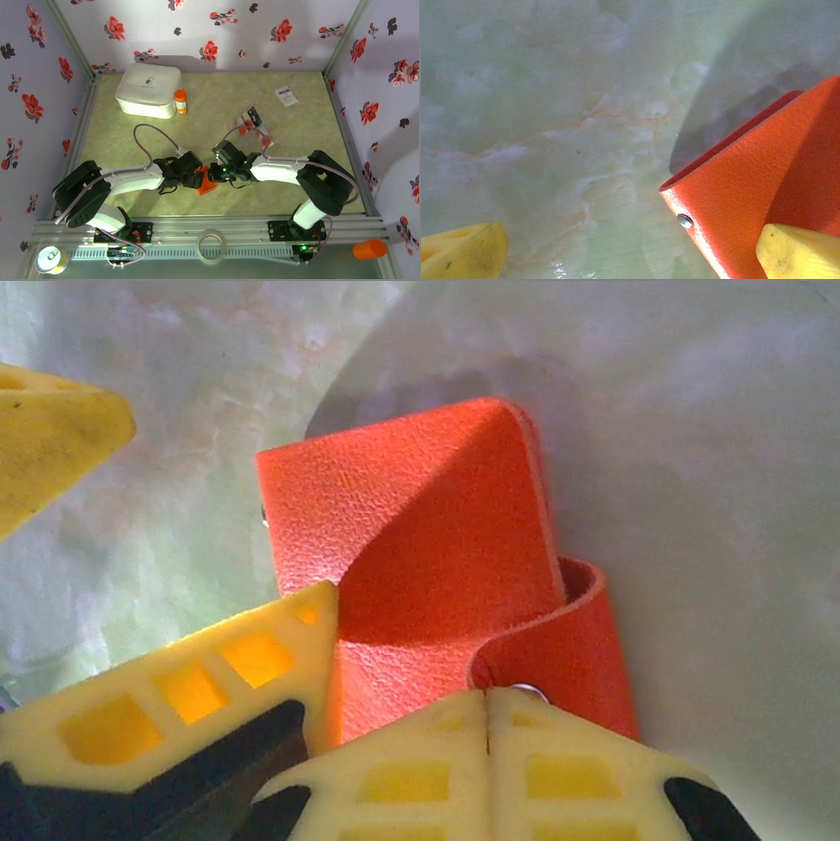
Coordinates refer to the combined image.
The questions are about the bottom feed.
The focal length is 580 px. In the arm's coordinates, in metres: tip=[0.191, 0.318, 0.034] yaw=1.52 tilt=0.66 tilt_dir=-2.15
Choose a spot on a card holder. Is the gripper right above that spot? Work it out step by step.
Card holder: pixel (430, 538)
Where the gripper would land: (551, 669)
Error right in the image ≈ -0.018 m
Error up in the image ≈ 0.026 m
Image right, in the arm's axes = (cos(yaw), sin(yaw)) = (cos(1.52), sin(1.52)) = (0.051, 0.999)
Image up, in the arm's axes = (-sin(yaw), cos(yaw)) = (-0.999, 0.051)
Move = error right × image right + error up × image up = -0.018 × (0.051, 0.999) + 0.026 × (-0.999, 0.051) = (-0.027, -0.017) m
New position = tip + move = (0.191, 0.318) + (-0.027, -0.017) = (0.164, 0.301) m
Distance to move = √((-0.027)² + (-0.017)²) = 0.032 m
Lined up (within 0.02 m)? 0.032 ≥ 0.02, so no
